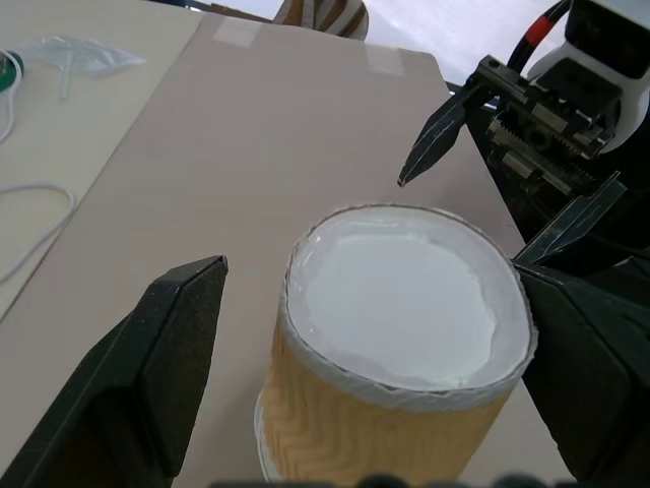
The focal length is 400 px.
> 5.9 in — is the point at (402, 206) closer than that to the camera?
yes
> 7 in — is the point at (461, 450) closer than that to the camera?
yes
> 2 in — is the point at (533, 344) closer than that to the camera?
no
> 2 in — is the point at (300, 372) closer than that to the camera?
no
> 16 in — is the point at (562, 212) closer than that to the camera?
yes
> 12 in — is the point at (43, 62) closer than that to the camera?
no
